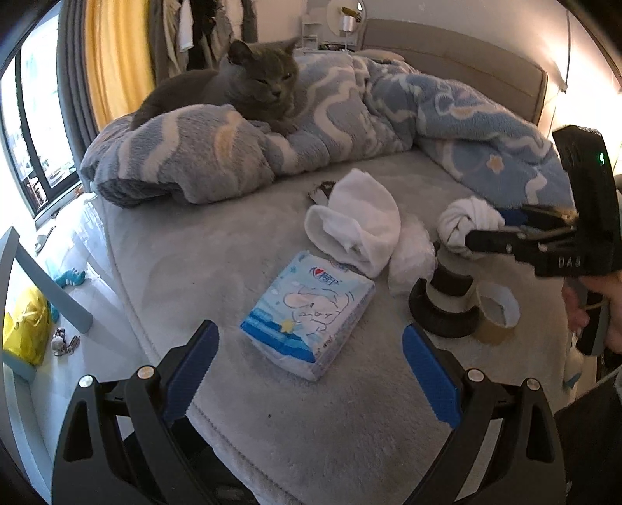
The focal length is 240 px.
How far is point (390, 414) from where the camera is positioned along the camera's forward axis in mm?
105

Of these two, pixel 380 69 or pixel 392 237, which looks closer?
pixel 392 237

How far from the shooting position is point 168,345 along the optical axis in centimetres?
14.4

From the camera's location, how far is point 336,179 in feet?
0.972

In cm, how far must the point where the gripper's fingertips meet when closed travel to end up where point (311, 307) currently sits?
0.7

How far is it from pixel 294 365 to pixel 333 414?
36 mm

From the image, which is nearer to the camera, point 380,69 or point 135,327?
point 135,327

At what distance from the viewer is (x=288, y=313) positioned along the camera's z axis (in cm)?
13.2

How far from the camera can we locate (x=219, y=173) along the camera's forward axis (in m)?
0.205

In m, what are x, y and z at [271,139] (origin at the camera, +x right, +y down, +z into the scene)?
(-0.044, -0.140, 0.257)

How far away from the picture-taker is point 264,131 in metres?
0.262

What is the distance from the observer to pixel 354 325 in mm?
136

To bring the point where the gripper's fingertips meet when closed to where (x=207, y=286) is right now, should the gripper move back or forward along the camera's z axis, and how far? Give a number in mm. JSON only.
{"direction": "forward", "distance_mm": 36}

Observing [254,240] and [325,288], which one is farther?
[254,240]

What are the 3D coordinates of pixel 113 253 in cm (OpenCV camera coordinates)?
(-24.2, -0.5, 22.3)

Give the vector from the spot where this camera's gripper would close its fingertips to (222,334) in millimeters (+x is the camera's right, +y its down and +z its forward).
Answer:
(-56, 15, 12)

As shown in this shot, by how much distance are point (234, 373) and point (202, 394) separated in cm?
2.9

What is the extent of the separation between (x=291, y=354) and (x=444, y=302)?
4.71 inches

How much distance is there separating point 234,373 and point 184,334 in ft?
0.161

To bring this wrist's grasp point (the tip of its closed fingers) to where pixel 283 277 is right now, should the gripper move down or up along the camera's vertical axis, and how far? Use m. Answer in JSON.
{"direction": "up", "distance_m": 0.022}

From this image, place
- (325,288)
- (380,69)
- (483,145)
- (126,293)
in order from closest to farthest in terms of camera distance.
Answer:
1. (325,288)
2. (126,293)
3. (483,145)
4. (380,69)

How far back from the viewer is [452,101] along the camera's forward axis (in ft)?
0.879

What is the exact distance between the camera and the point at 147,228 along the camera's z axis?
21.6cm

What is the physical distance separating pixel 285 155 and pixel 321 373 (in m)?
0.234

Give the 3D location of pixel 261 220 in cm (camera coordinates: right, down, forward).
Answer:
(-4.5, -3.5, 22.1)

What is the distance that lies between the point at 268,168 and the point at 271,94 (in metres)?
0.104

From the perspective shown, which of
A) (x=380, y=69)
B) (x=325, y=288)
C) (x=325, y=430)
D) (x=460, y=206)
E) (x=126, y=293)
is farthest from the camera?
(x=380, y=69)
